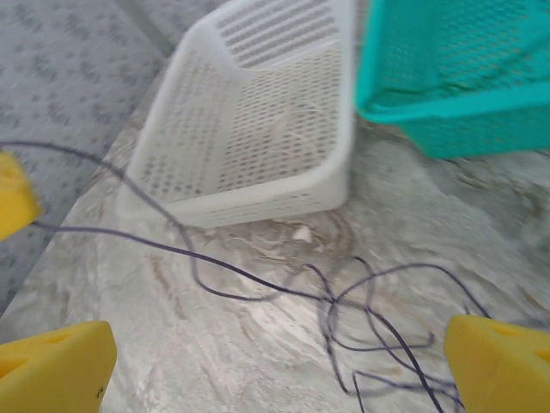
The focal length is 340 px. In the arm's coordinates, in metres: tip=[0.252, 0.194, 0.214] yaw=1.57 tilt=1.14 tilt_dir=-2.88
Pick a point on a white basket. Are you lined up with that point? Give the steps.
White basket: at (247, 138)
Where the gripper would land if lowered vertically: (420, 399)
Gap right in the picture ~ -0.146 m
Gap up in the picture ~ 0.326 m
Picture right, in the arm's axes = (cos(yaw), sin(yaw)) = (cos(1.57), sin(1.57)) = (0.001, 1.000)
Picture up, in the arm's axes = (-sin(yaw), cos(yaw)) = (-1.000, 0.001)
Move = gap right * picture right + gap up * picture up = -0.146 * (0.001, 1.000) + 0.326 * (-1.000, 0.001) = (-0.326, -0.146) m
Target = tip + move = (0.252, 0.194) + (-0.326, -0.146) = (-0.074, 0.048) m
Distance to move = sqrt((-0.326)**2 + (-0.146)**2) = 0.357 m
Lined up (within 0.02 m)? 0.357 >= 0.02, so no
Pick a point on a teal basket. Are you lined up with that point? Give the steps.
Teal basket: at (455, 70)
Where the gripper would land if lowered vertically: (420, 399)
Gap right in the picture ~ 0.114 m
Gap up in the picture ~ 0.293 m
Picture right, in the arm's axes = (cos(yaw), sin(yaw)) = (cos(1.57), sin(1.57)) = (0.001, 1.000)
Picture up, in the arm's axes = (-sin(yaw), cos(yaw)) = (-1.000, 0.001)
Move = gap right * picture right + gap up * picture up = 0.114 * (0.001, 1.000) + 0.293 * (-1.000, 0.001) = (-0.293, 0.114) m
Target = tip + move = (0.252, 0.194) + (-0.293, 0.114) = (-0.041, 0.308) m
Distance to move = sqrt((-0.293)**2 + 0.114**2) = 0.314 m
Lined up (within 0.02 m)? 0.314 >= 0.02, so no
